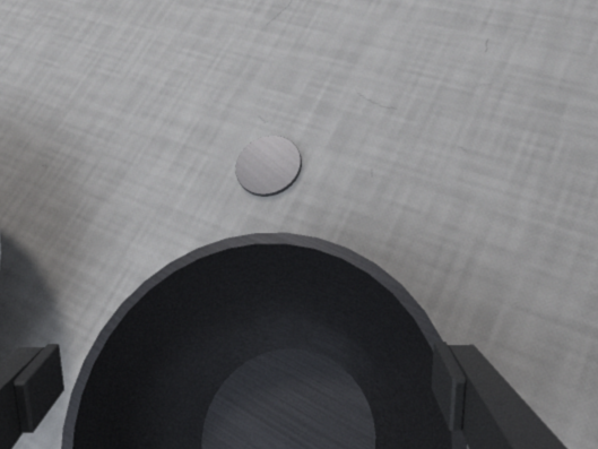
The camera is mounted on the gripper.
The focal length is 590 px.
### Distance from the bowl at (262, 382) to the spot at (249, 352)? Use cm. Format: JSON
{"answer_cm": 1.0}

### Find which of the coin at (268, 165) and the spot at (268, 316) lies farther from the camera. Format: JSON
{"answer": "coin at (268, 165)"}

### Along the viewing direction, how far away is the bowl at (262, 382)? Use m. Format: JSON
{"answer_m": 0.170}

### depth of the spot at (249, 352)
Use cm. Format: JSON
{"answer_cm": 17.3}

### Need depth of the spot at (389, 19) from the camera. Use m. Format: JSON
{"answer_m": 0.220}

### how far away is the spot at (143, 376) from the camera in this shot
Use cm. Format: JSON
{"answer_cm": 16.0}

